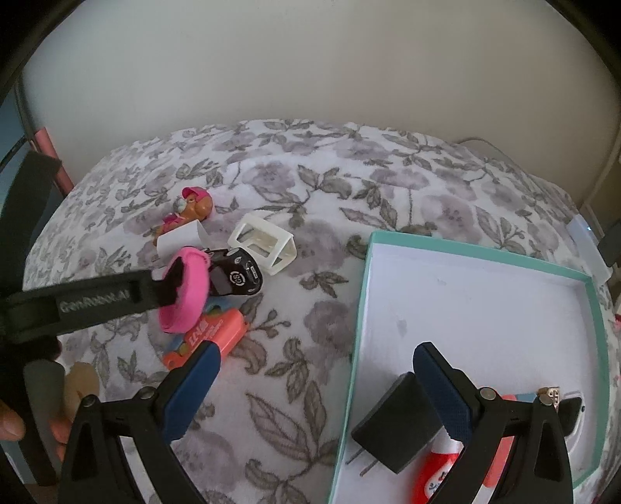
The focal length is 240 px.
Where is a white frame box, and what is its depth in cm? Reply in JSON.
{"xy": [263, 244], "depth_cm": 19.0}
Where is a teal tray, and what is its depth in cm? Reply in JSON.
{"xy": [481, 252], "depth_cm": 16.6}
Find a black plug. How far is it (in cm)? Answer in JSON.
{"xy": [392, 427], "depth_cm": 10.5}
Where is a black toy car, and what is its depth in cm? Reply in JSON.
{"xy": [236, 277], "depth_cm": 15.3}
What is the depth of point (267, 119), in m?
0.377
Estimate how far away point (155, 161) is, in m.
0.356
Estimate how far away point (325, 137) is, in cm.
32.0
